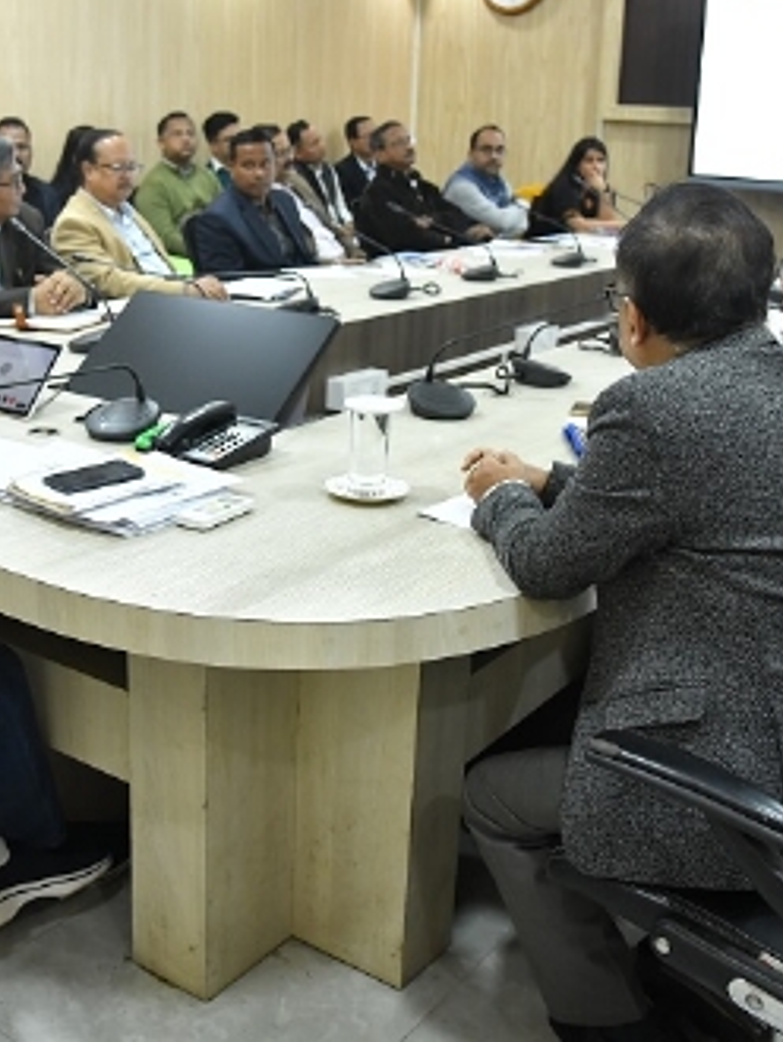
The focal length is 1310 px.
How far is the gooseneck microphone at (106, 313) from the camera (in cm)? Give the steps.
Edges: (19, 215), (85, 351)
Actual size across the line of sight ~ 37.3 cm
Apparent size = sqrt((85 - 19)**2 + (351 - 215)**2) = 151 px
Distance from the camera = focal length * actual size / apparent size = 1310 * 37.3 / 151 = 323.6 cm
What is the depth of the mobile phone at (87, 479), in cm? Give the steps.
Edges: (46, 487), (139, 466)
Actual size across the line of sight ~ 13.2 cm
Apparent size = sqrt((139 - 46)**2 + (487 - 466)**2) = 95 px
Distance from the camera = focal length * actual size / apparent size = 1310 * 13.2 / 95 = 182.0 cm
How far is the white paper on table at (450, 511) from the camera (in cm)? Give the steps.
Edges: (419, 511), (471, 524)
Actual size across the line of sight ~ 7.4 cm
Apparent size = sqrt((471 - 419)**2 + (524 - 511)**2) = 54 px
Distance from the camera = focal length * actual size / apparent size = 1310 * 7.4 / 54 = 179.5 cm
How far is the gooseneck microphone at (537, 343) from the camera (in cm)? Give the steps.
Edges: (540, 322), (540, 388)
Actual size across the line of sight ~ 13.3 cm
Apparent size = 388 - 322 = 66 px
Distance from the camera = focal length * actual size / apparent size = 1310 * 13.3 / 66 = 264.0 cm
